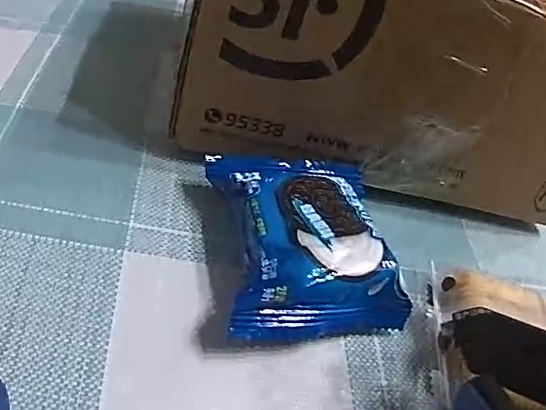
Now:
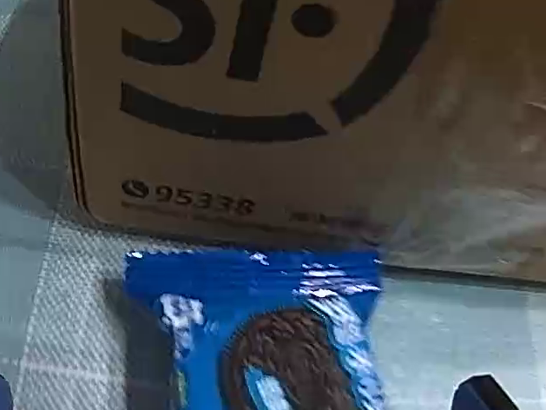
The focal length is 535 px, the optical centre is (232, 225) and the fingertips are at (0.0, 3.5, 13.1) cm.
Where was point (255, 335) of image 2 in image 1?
[295, 185]
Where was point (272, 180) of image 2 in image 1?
[297, 109]
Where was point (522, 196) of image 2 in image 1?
[445, 124]
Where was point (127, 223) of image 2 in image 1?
[200, 147]
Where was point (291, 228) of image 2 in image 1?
[305, 148]
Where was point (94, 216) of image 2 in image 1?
[178, 143]
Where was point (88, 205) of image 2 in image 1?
[175, 133]
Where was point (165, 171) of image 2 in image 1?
[234, 102]
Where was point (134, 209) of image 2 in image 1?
[208, 134]
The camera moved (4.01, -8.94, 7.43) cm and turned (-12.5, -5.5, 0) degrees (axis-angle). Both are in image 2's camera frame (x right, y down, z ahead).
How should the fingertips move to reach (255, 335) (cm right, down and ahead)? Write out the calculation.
Same point in image 1: (295, 185)
Lens distortion: small
With the camera's turn undone = (295, 185) rotated by (12.5, 5.5, 0) degrees = (352, 62)
Disparity in y = 62 − 335 = -273 px
Pixels from centre = 62 − 225 = -163 px
Depth = (focal length × move down − pixels from centre × move ahead) ÷ disparity = (535 × (-8.94) − (-163) × 7.43) ÷ (-273) = (-4782.9 − (-1211.09)) ÷ (-273) = -3571.81 ÷ (-273) = 13.1 cm
Right of the camera = (x − centre x) × depth ÷ focal length = (255 − 232) × 13.1 ÷ 535 = 0.6 cm
Down from the camera = (y − centre y) × depth ÷ focal length = (335 − 225) × 13.1 ÷ 535 = 2.7 cm
Offset = (right, down, depth) − fingertips = (0.6, 2.7, 13.1) − (0.0, 3.5, 13.1) = (0.6, -0.8, 0.0) cm
Between the fingers? yes
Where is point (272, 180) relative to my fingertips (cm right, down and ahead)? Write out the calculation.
Same point in image 1: (297, 109)
Lens distortion: small
With the camera's turn undone = (297, 109) rotated by (12.5, 5.5, 0) degrees = (357, -25)
Disparity in y = -25 − 180 = -205 px
Pixels from centre = -25 − 225 = -250 px
Depth = (focal length × move down − pixels from centre × move ahead) ÷ disparity = (535 × (-8.94) − (-250) × 7.43) ÷ (-205) = (-4782.9 − (-1857.5)) ÷ (-205) = -2925.4 ÷ (-205) = 14.3 cm
Right of the camera = (x − centre x) × depth ÷ focal length = (272 − 232) × 14.3 ÷ 535 = 1.1 cm
Down from the camera = (y − centre y) × depth ÷ focal length = (180 − 225) × 14.3 ÷ 535 = -1.2 cm
Offset = (right, down, depth) − fingertips = (1.1, -1.2, 14.3) − (0.0, 3.5, 13.1) = (1.1, -4.7, 1.2) cm
Between the fingers? no
